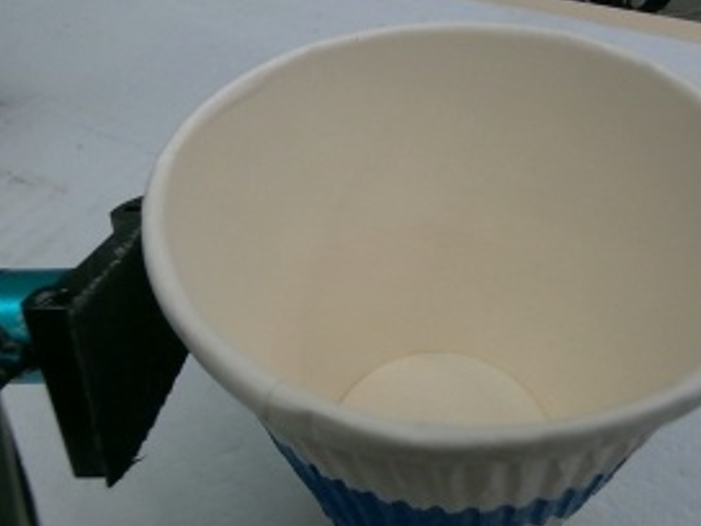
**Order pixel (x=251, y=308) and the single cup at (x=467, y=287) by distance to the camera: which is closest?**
pixel (x=251, y=308)

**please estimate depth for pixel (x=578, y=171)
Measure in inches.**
approximately 3.6 in

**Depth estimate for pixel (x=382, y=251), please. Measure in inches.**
approximately 4.2 in

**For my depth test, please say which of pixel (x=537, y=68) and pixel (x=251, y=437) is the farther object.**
pixel (x=251, y=437)

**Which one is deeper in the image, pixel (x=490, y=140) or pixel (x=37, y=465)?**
pixel (x=37, y=465)

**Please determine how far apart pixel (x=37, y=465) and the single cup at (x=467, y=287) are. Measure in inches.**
approximately 4.6 in

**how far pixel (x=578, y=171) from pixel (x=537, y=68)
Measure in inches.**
approximately 0.7 in

